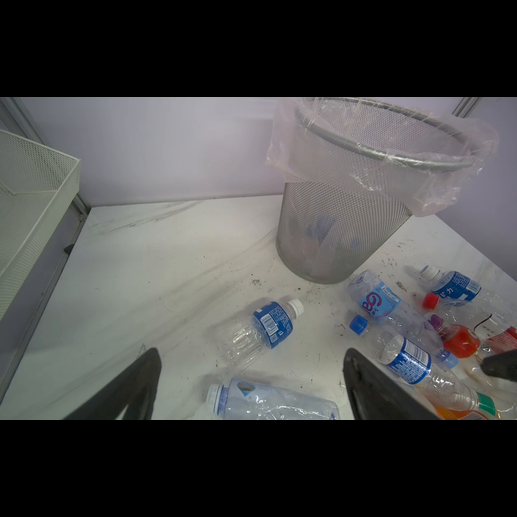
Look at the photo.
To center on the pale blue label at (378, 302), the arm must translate right.
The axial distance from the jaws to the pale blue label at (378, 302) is 213 mm.
